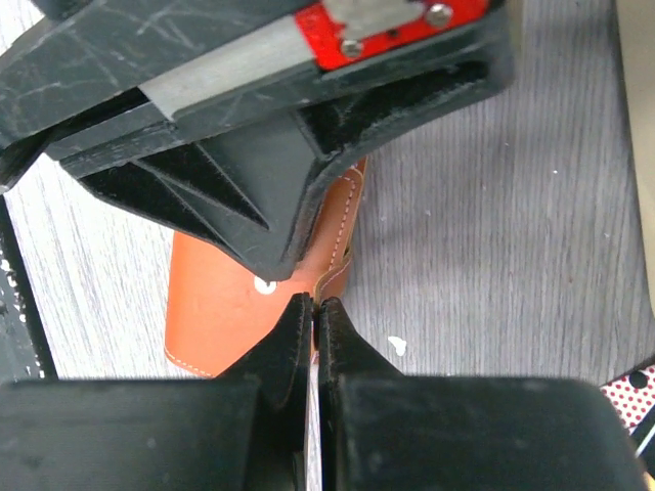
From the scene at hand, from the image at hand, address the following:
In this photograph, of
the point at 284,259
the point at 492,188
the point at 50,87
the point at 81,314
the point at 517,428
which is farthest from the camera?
the point at 81,314

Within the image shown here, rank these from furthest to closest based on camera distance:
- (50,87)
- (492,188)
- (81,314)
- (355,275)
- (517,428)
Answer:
(81,314) → (355,275) → (492,188) → (50,87) → (517,428)

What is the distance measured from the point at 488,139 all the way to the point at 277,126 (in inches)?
4.06

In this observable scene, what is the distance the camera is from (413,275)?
7.46 inches

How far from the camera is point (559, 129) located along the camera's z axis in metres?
0.16

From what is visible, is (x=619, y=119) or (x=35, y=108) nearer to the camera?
(x=35, y=108)

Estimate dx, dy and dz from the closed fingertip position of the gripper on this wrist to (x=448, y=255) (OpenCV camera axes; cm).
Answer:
(5.5, -1.6, 3.5)

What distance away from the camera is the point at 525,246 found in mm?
177

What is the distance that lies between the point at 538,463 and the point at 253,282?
139mm

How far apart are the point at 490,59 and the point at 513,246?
13.6 centimetres

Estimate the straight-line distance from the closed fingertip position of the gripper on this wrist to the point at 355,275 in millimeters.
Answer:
49

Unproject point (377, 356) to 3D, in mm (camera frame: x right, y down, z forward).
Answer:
(10, 23, 91)

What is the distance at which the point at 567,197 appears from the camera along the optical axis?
0.554 ft

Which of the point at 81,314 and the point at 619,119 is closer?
the point at 619,119

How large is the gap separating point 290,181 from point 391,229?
8.5 cm

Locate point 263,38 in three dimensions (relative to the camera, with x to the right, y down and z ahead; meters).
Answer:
(-0.007, -0.024, 0.052)

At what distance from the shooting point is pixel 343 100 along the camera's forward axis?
0.08 m

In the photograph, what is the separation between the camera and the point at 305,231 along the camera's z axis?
12.6 centimetres

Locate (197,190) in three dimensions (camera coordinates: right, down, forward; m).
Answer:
(-0.032, -0.013, 0.109)

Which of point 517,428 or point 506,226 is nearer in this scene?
point 517,428

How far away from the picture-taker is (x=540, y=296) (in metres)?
0.18

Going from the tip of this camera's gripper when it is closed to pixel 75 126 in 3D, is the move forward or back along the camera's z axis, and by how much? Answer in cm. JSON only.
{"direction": "back", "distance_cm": 5.9}

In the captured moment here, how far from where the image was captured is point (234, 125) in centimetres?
6.5

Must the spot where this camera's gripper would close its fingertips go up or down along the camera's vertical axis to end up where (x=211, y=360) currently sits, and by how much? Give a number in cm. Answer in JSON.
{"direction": "down", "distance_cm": 2.5}

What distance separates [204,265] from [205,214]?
0.118ft

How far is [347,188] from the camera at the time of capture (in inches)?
6.02

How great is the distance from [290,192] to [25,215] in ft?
0.57
